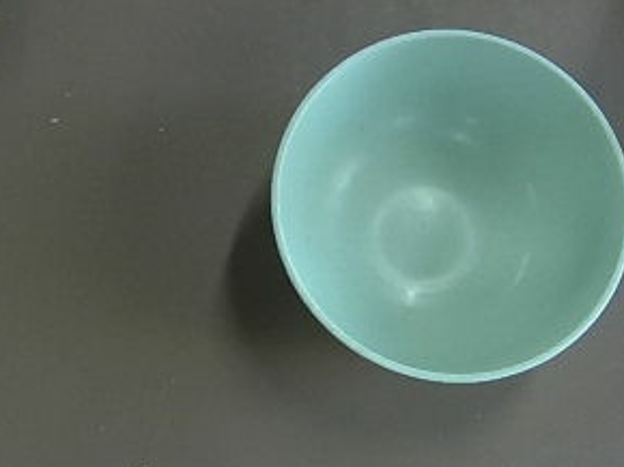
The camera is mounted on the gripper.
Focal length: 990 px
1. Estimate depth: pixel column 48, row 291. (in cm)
41.1 centimetres from the camera.
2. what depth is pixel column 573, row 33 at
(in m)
About 0.454 metres from the camera.
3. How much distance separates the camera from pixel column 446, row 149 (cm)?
Roughly 41.9 centimetres.
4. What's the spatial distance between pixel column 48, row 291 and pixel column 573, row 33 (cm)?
About 25.6 centimetres.
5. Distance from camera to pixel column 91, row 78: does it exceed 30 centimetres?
Yes.
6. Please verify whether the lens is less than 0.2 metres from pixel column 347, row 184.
No.
